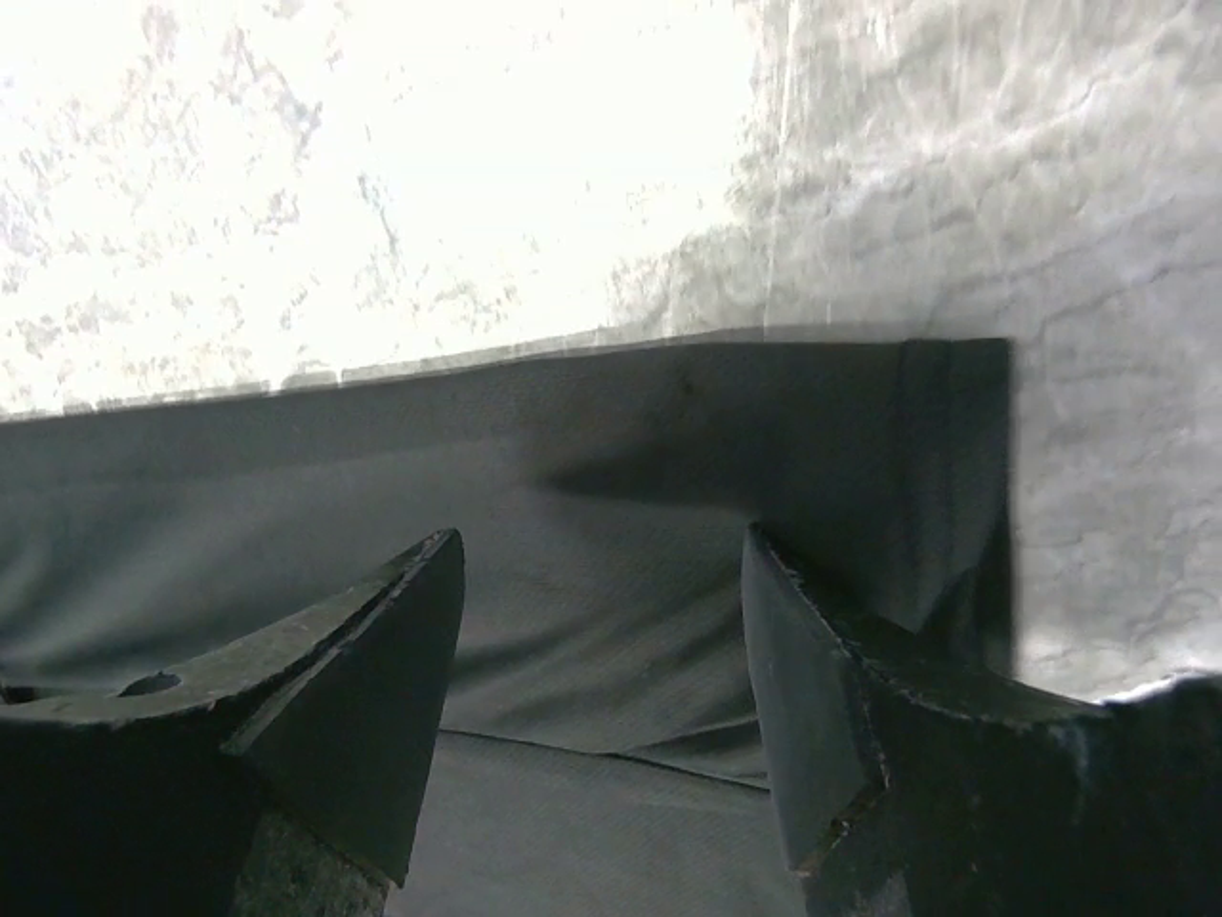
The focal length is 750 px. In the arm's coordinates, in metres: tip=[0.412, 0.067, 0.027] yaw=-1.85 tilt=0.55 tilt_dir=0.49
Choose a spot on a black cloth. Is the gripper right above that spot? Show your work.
Black cloth: at (600, 478)
Where the gripper would land: (623, 519)
Gap right in the picture: about -0.005 m
Gap up in the picture: about 0.009 m
Picture right, in the arm's axes = (cos(yaw), sin(yaw)) = (cos(-1.85), sin(-1.85)) = (-0.276, -0.961)
Picture up, in the arm's axes = (-sin(yaw), cos(yaw)) = (0.961, -0.276)
Move = gap right * picture right + gap up * picture up = -0.005 * (-0.276, -0.961) + 0.009 * (0.961, -0.276) = (0.010, 0.002) m
Target = tip + move = (0.412, 0.067) + (0.010, 0.002) = (0.422, 0.069) m
Distance to move = sqrt(0.010^2 + 0.002^2) = 0.010 m
Lined up (within 0.02 m)? 0.010 < 0.02, so yes
